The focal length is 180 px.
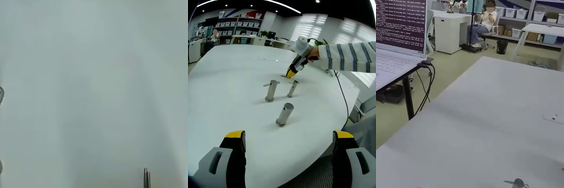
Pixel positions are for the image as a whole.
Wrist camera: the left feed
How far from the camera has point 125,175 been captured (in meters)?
0.120

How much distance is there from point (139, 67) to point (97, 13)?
4.28 inches

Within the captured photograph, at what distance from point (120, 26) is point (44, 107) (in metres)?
0.121

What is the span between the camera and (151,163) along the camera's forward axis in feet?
0.394

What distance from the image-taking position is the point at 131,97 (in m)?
0.150

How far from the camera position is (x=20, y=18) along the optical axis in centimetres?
26.9

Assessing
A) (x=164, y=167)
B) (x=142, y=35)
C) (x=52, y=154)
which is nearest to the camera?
(x=164, y=167)

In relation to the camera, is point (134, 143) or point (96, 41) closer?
point (134, 143)

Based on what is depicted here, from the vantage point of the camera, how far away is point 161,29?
18.6 cm

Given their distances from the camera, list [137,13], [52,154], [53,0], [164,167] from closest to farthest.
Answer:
[164,167] → [52,154] → [137,13] → [53,0]

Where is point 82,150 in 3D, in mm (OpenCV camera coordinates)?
(-10, 44, 137)

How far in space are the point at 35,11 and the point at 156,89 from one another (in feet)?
0.773

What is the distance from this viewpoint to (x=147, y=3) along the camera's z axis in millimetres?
217

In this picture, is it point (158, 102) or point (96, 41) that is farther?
point (96, 41)

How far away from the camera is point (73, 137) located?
5.70 inches

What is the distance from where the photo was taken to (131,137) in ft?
0.439

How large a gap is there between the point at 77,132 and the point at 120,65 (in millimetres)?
74

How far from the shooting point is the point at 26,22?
0.837 feet

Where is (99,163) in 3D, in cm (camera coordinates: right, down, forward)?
(0.3, 5.2, 12.9)

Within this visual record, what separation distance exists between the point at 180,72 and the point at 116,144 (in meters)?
0.089

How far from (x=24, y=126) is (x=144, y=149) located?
0.365ft

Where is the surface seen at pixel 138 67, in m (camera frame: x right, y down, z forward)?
(0.040, -0.026, 0.165)

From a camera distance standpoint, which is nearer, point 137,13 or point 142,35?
point 142,35
